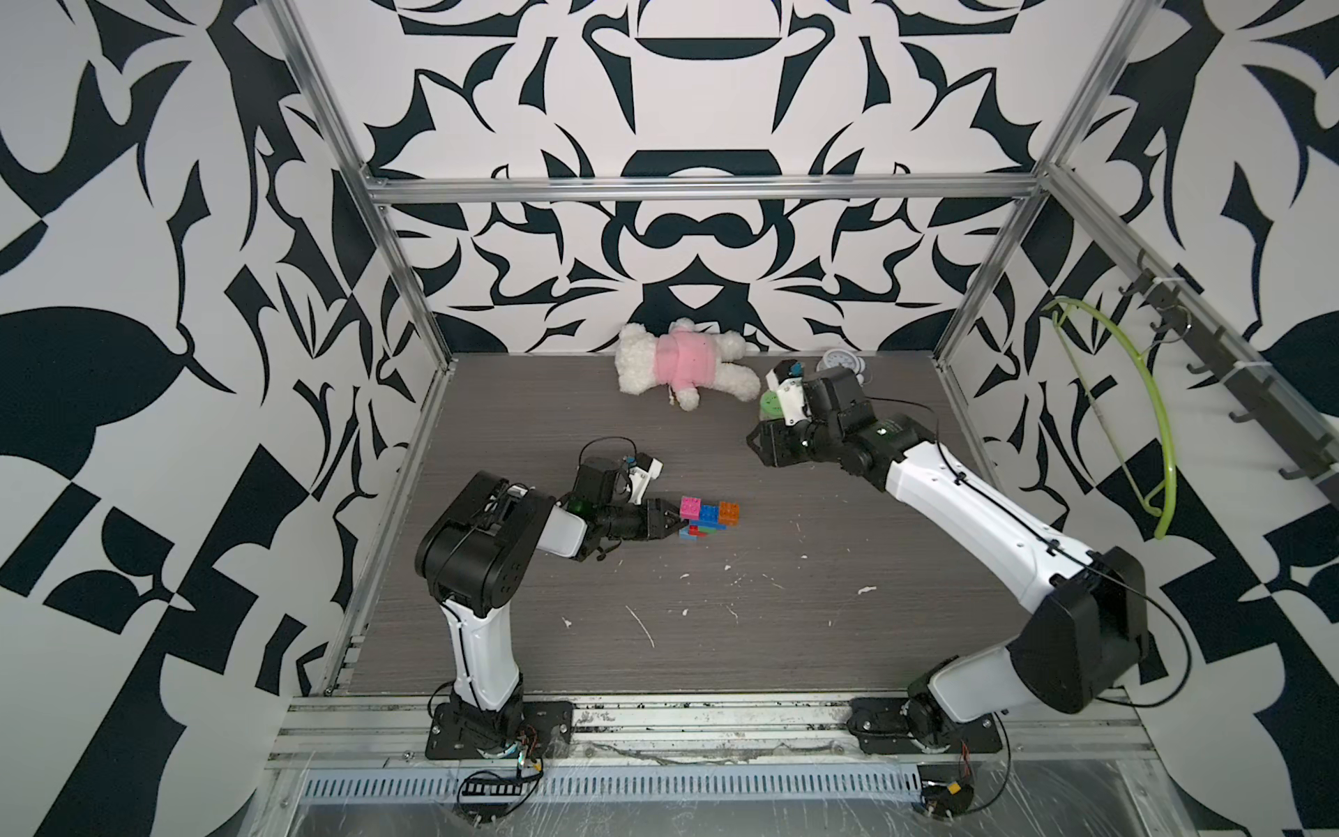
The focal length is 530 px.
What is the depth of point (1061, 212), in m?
0.868
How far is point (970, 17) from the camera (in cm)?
76.6
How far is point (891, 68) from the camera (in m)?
0.817
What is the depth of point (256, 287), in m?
0.722
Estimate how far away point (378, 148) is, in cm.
90.5
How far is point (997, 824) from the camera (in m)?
0.687
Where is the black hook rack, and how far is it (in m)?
(1294, 437), 0.561 m
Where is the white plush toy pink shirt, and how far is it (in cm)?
(685, 359), 109.8 cm
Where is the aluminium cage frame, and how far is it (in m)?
(1079, 762), 0.735 m
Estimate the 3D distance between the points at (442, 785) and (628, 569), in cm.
38.5
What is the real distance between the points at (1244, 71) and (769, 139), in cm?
58.2
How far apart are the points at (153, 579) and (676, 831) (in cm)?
68.1
